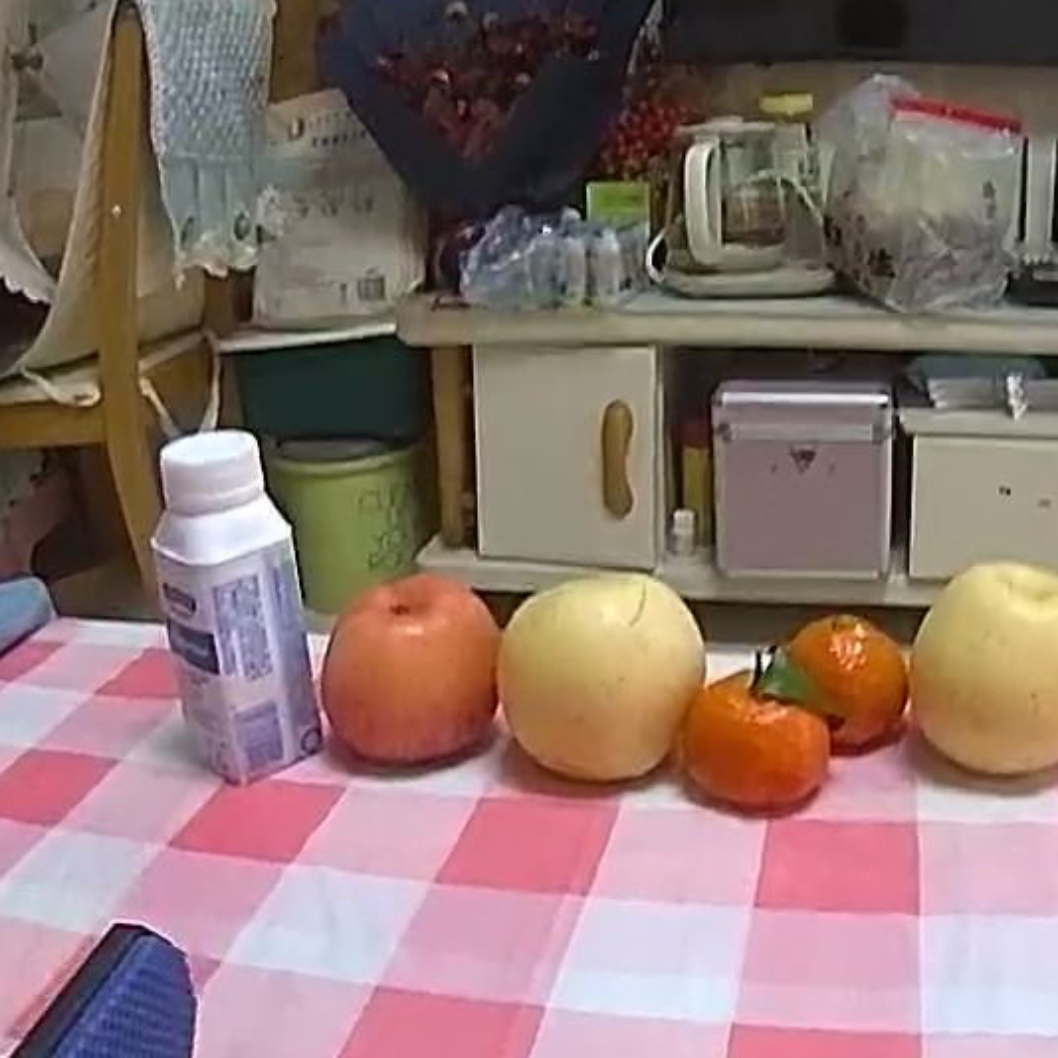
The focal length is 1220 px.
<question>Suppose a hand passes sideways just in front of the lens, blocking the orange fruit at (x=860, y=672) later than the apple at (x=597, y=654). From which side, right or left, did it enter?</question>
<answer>left</answer>
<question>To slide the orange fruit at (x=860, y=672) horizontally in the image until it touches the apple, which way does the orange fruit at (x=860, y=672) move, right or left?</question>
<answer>left</answer>
